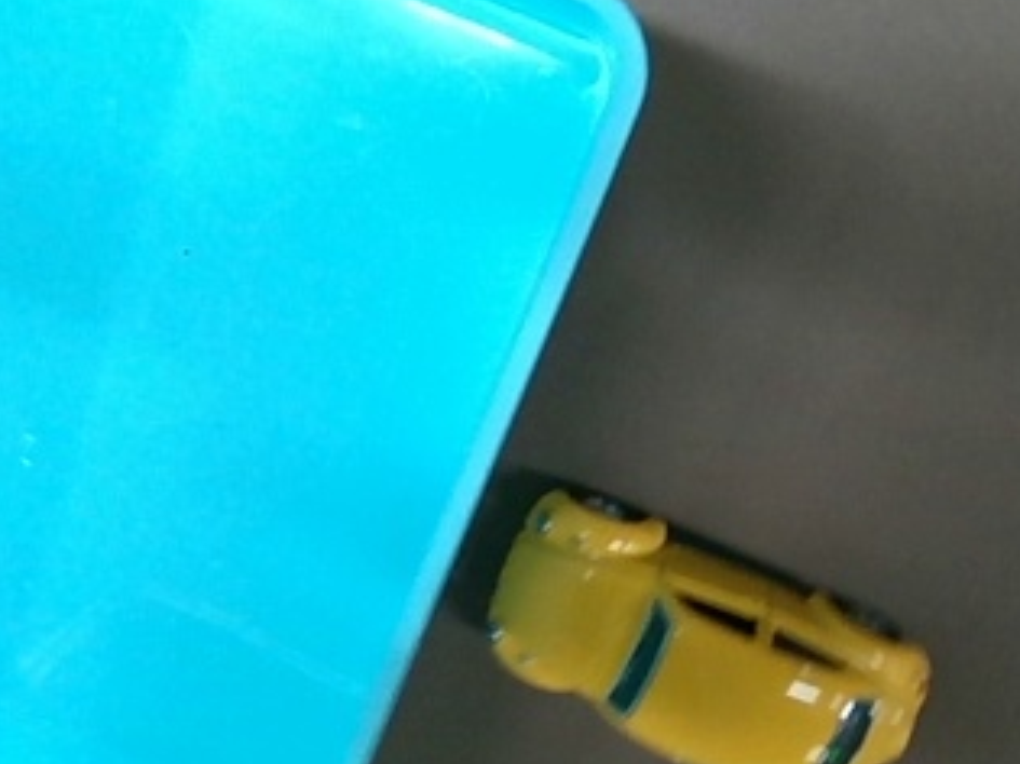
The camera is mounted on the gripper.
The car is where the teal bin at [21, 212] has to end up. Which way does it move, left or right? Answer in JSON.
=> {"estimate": "right"}
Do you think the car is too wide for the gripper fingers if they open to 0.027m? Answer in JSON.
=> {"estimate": true}
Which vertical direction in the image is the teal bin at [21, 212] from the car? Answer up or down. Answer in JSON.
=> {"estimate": "up"}
